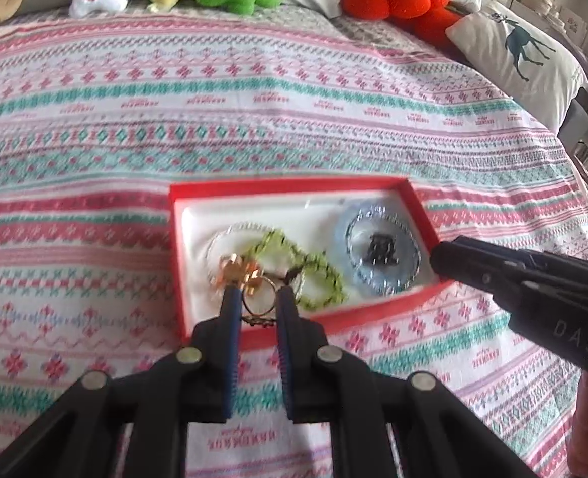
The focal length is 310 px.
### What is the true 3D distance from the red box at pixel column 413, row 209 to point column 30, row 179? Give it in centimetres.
31.2 centimetres

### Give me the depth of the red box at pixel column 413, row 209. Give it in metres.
0.229 metres

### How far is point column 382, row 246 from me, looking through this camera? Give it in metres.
0.201 metres

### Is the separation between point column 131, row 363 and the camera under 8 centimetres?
No

